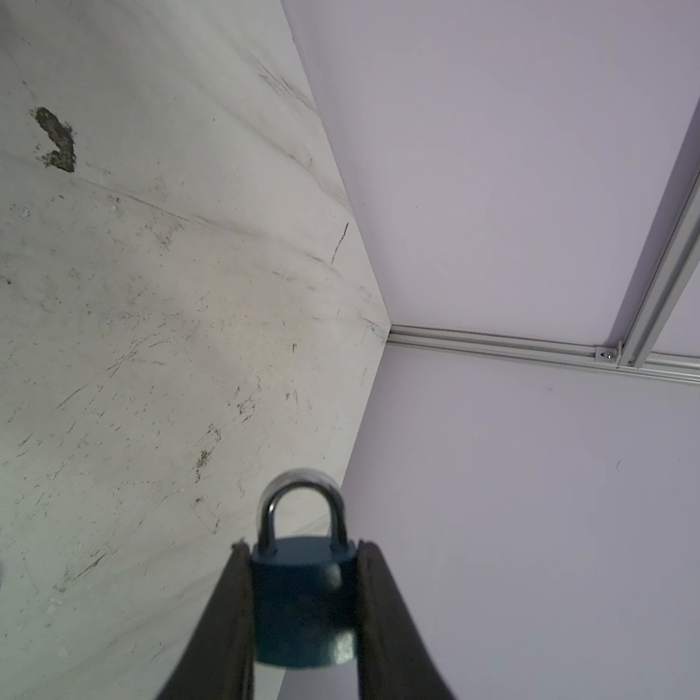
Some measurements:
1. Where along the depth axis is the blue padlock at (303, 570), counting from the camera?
8.0 centimetres
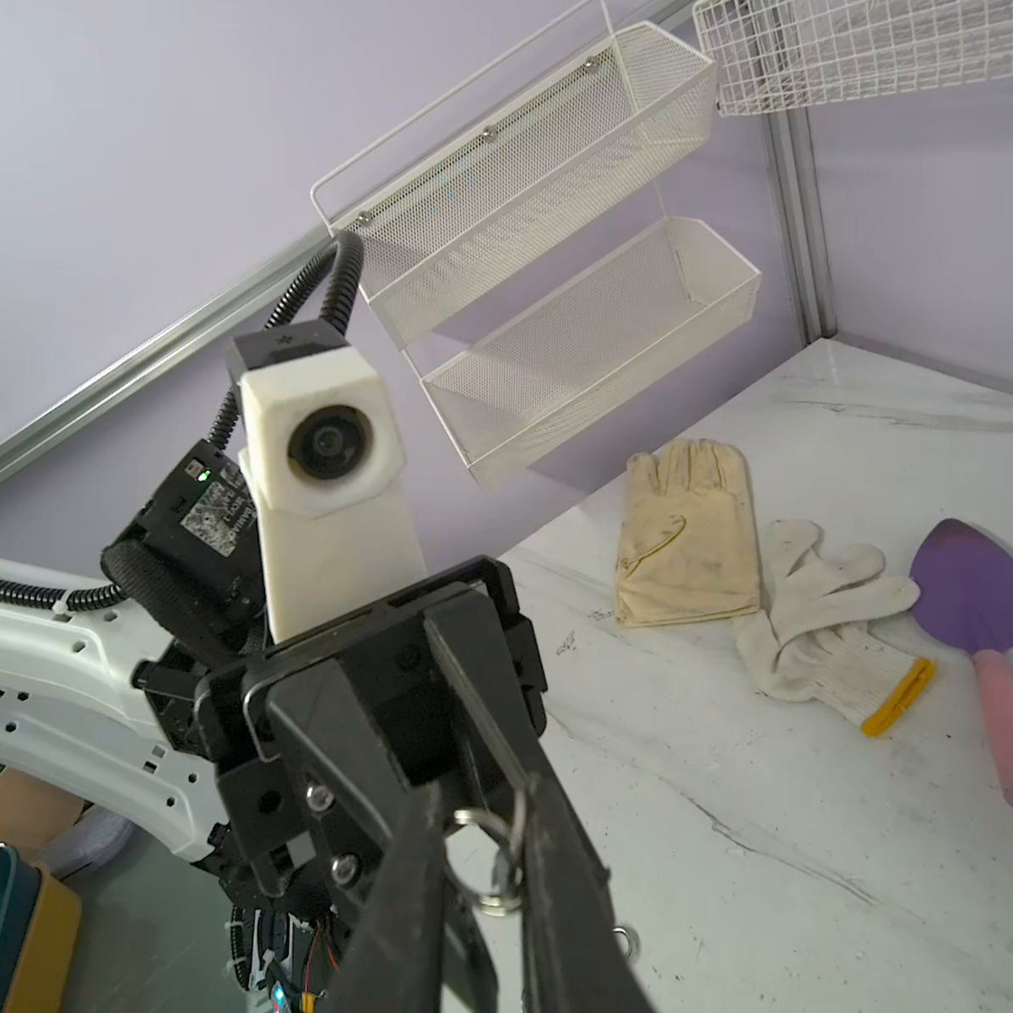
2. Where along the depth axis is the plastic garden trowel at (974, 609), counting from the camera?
40.7 centimetres
